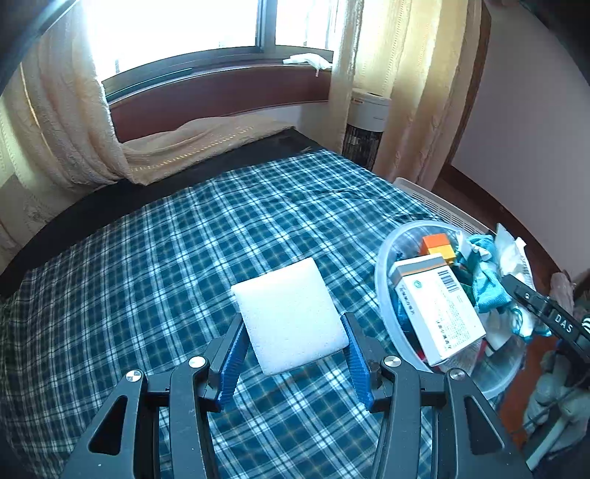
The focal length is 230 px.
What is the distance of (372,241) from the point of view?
0.897 ft

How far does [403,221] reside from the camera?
11.89 inches

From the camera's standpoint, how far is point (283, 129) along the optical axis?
47.3 centimetres

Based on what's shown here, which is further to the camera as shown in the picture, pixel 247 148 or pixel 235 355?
pixel 247 148

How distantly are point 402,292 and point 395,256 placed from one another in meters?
0.055

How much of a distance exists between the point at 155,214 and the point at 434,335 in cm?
36.7

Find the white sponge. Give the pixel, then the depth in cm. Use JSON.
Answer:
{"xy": [291, 317], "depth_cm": 10.6}

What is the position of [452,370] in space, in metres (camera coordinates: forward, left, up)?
(0.063, -0.058, -0.041)

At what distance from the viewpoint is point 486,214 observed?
1707 millimetres

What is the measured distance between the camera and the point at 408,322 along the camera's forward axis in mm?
180

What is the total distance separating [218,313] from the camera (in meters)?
0.203

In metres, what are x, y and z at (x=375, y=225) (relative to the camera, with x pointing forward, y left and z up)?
(0.292, -0.107, 0.046)

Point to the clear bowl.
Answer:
(384, 265)

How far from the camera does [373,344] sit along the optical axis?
8.7 centimetres

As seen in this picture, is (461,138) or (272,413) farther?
(461,138)

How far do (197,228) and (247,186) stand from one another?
4.17 inches

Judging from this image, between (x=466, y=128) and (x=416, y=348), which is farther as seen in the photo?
(x=466, y=128)

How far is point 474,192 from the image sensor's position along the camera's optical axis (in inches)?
72.87
